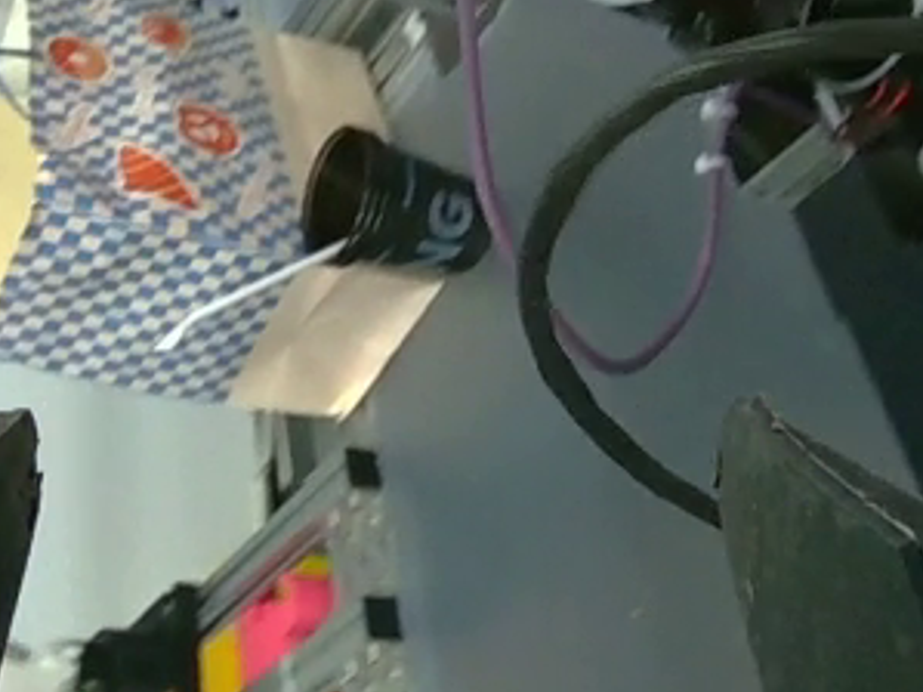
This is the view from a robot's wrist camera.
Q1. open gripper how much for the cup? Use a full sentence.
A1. The width across the cup works out to 0.069 m.

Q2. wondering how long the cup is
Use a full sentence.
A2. From one end to the other, the cup is roughly 0.122 m.

